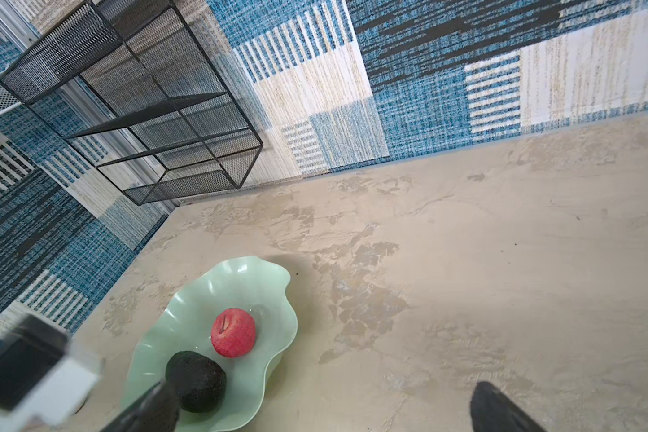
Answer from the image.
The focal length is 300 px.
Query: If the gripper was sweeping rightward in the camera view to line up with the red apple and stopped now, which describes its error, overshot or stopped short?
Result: overshot
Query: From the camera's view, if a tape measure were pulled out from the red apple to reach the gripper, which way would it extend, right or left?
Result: right
